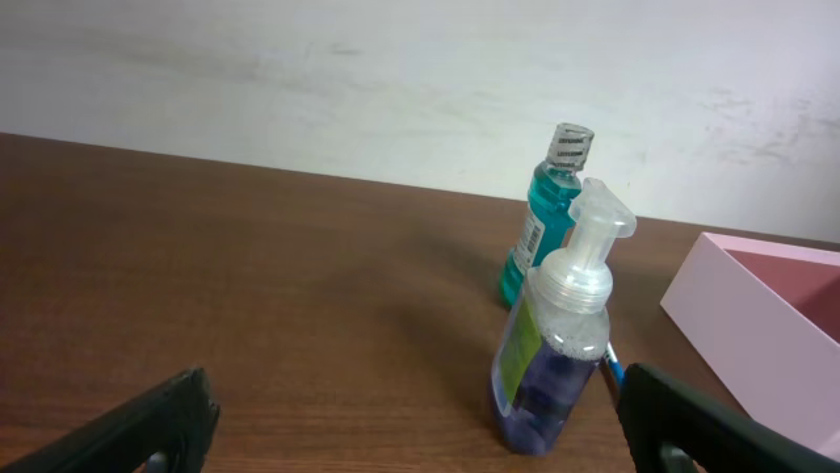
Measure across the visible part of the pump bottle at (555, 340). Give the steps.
Real span ≈ 17.6 cm
Edge pixels: (511, 448), (614, 196)
Span in the image = √((614 − 511)² + (448 − 196)²) = 272 px
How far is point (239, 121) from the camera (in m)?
0.568
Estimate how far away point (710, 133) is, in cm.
62.2
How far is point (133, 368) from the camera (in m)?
0.286
